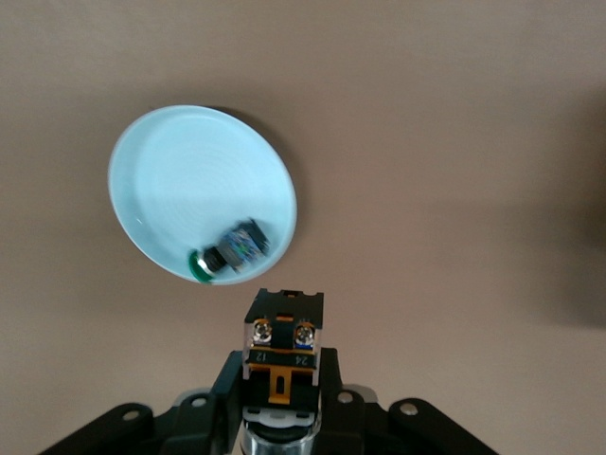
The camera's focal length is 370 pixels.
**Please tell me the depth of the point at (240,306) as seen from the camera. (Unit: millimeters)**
approximately 429 millimetres

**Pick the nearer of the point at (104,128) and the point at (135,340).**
the point at (104,128)

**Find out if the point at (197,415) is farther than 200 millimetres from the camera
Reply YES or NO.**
NO

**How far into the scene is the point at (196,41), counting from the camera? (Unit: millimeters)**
approximately 308 millimetres

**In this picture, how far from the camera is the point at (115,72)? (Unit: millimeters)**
approximately 327 millimetres

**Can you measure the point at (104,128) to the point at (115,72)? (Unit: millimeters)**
approximately 54 millimetres

